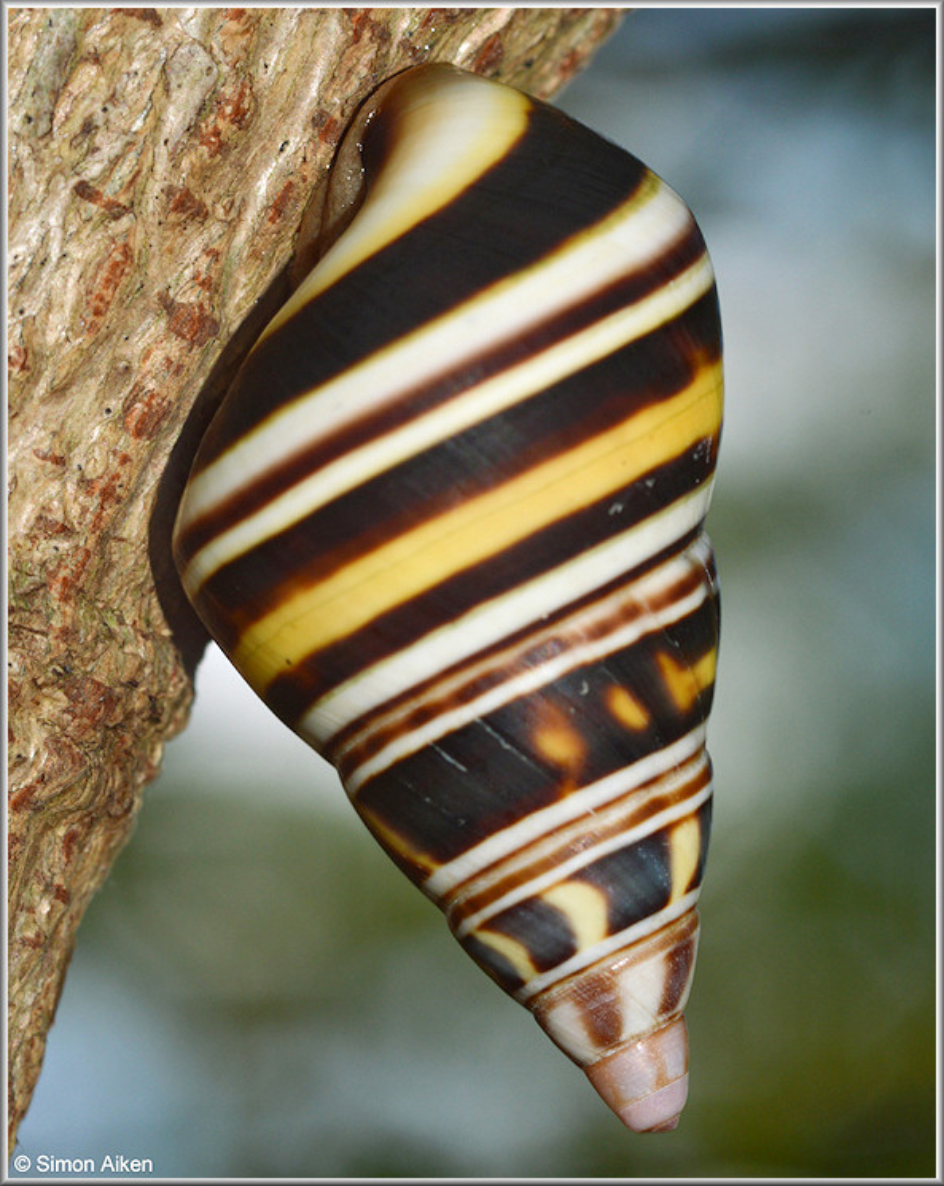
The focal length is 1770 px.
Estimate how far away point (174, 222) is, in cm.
8.6
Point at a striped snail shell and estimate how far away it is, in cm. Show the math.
Position in the image: (492, 551)
Opposite edges: (429, 66), (628, 1124)
Size in the image = sqrt((628 - 429)^2 + (1124 - 66)^2) = 1077 px
True size ≈ 4.9 cm
Depth = focal length * true size / size in the image = 1770 * 4.9 / 1077 = 8.1 cm
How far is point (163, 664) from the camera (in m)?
0.095
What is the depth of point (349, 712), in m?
0.081
